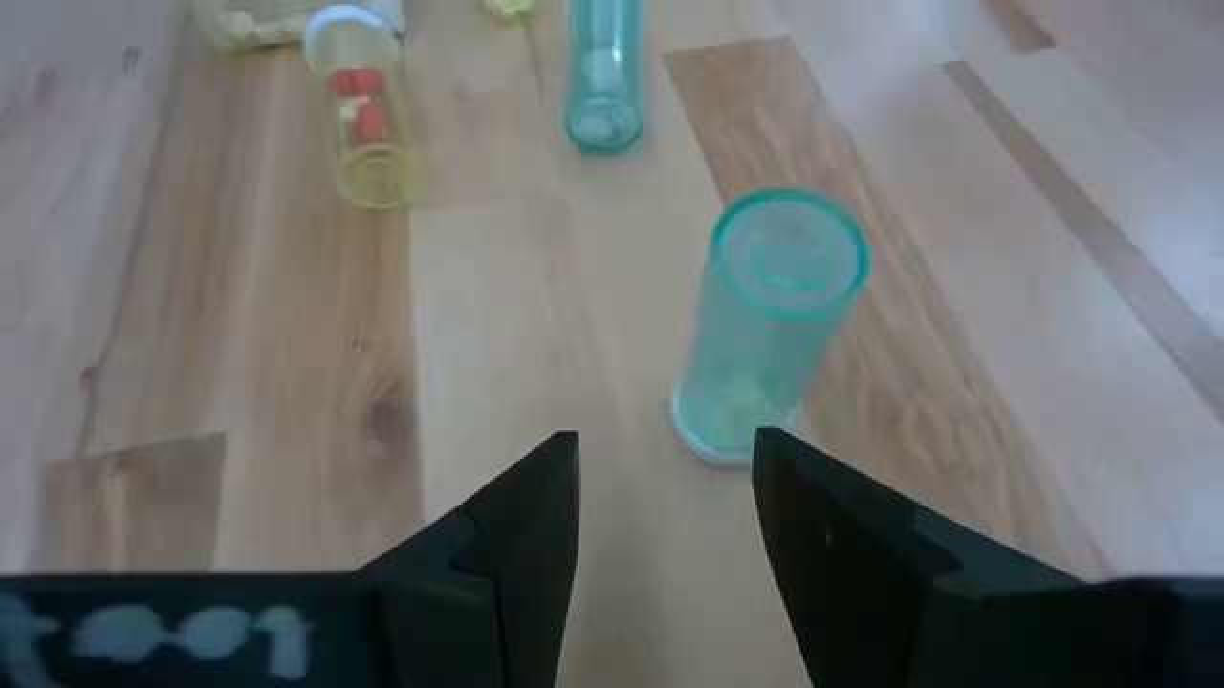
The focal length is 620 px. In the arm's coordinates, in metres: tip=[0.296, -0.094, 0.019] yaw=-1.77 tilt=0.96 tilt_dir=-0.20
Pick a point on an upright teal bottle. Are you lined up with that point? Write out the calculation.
Upright teal bottle: pixel (760, 327)
Where the gripper would land if it went straight down: (665, 510)
Error right in the image ~ 0.012 m
Error up in the image ~ 0.008 m
Image right, in the arm's axes = (cos(yaw), sin(yaw)) = (cos(-1.77), sin(-1.77)) = (-0.198, -0.980)
Image up, in the arm's axes = (-sin(yaw), cos(yaw)) = (0.980, -0.198)
Move = error right * image right + error up * image up = 0.012 * (-0.198, -0.980) + 0.008 * (0.980, -0.198) = (0.005, -0.013) m
New position = tip + move = (0.296, -0.094) + (0.005, -0.013) = (0.301, -0.107) m
Length of the move = sqrt(0.005**2 + (-0.013)**2) = 0.014 m
Lined up (within 0.02 m)? 0.014 < 0.02, so yes
